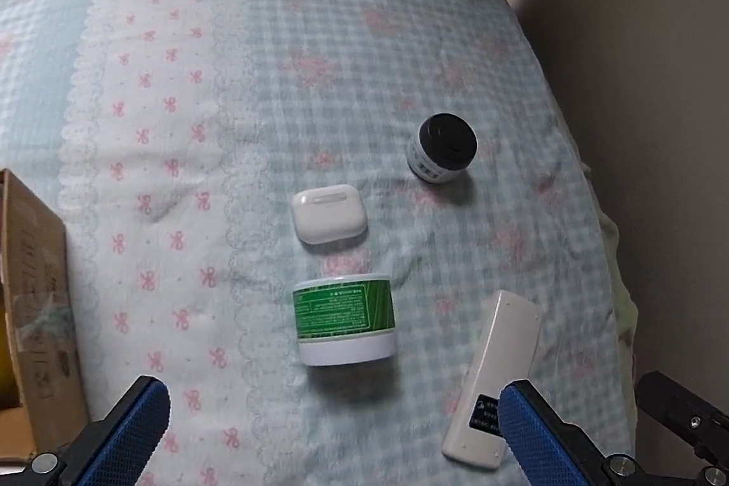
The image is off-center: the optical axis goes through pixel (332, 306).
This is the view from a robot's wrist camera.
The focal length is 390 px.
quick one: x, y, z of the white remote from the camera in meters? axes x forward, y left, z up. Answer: 0.337, -0.148, -0.095
